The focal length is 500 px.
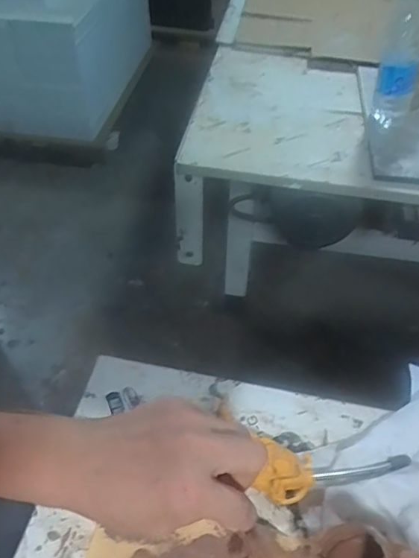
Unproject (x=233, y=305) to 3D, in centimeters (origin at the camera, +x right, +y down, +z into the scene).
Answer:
(8.5, 9.5, 173.3)

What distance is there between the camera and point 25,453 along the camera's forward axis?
29.2cm

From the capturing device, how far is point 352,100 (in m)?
0.92

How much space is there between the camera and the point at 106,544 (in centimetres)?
42.8

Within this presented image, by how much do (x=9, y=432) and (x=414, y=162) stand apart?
723 millimetres

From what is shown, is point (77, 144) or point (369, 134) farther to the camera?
point (77, 144)

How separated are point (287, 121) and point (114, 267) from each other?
41.90 inches

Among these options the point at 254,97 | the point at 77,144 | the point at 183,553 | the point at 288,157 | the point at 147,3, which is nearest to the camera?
the point at 183,553

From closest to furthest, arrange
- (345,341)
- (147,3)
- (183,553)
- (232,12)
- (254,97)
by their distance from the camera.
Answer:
(183,553) < (254,97) < (232,12) < (345,341) < (147,3)

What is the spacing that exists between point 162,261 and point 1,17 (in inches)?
36.60

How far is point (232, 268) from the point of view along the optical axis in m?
1.53

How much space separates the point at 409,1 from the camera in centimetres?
75.0

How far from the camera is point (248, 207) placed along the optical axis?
1.28 m

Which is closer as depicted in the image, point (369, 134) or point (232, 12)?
point (369, 134)

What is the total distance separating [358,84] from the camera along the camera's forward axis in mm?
962

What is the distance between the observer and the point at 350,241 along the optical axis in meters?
1.37

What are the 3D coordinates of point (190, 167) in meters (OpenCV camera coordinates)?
(-0.031, -0.180, 0.807)

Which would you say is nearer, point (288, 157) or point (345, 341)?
point (288, 157)

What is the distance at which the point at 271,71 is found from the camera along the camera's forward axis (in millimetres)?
997

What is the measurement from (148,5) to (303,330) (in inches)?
73.61

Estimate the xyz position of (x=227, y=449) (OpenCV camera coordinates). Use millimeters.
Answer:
(10, 102, 293)

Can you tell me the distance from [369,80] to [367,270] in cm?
74.7

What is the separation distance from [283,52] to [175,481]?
0.99m
